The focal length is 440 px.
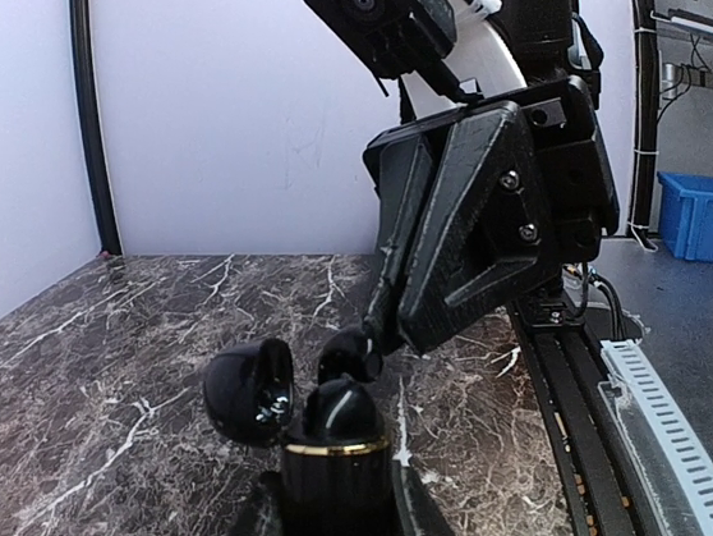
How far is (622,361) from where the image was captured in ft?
1.20

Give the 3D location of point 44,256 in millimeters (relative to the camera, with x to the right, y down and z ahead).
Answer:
(-550, -17, 638)

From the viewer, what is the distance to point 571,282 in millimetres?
513

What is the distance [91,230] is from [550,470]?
34.10 inches

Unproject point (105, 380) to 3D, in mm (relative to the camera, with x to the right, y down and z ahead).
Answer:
(-251, 116, 383)

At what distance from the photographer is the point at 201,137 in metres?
0.72

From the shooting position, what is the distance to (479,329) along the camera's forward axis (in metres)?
0.45

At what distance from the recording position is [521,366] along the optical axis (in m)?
0.38

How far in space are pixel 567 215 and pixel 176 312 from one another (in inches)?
19.01

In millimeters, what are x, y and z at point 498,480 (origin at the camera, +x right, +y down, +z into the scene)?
(98, 144, 265)

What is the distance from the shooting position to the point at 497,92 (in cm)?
15.5

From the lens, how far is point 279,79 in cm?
66.7

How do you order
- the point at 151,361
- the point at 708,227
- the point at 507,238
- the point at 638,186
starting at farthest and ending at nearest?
the point at 638,186 → the point at 708,227 → the point at 151,361 → the point at 507,238

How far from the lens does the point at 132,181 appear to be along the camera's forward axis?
30.53 inches

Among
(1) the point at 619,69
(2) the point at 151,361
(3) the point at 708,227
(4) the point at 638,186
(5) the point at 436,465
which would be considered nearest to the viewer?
(5) the point at 436,465

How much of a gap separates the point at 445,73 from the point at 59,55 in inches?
32.70

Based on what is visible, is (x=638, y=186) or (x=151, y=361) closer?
(x=151, y=361)

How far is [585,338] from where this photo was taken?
0.42 meters

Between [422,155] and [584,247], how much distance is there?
2.83 inches

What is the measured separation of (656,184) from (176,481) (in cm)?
80.5

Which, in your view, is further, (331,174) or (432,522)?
(331,174)

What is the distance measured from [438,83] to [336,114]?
22.14 inches

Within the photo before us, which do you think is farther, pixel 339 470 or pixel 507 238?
pixel 507 238
